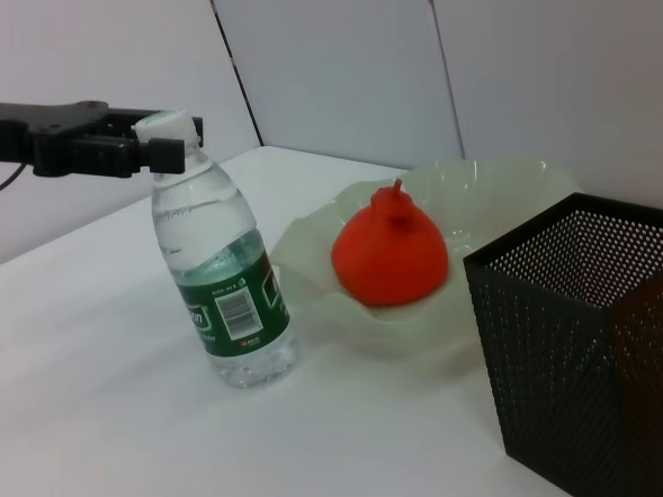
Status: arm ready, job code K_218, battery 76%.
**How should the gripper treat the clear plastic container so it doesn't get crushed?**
Grip it gently by the cap

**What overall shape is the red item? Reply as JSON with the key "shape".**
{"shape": "round"}

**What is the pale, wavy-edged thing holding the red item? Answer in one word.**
Bowl

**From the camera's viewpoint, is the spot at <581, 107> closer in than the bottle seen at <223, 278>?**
no

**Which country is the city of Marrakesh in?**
Marrakesh is in Morocco.

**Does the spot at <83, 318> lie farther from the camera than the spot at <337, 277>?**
yes

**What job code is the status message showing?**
The job code is K_218.

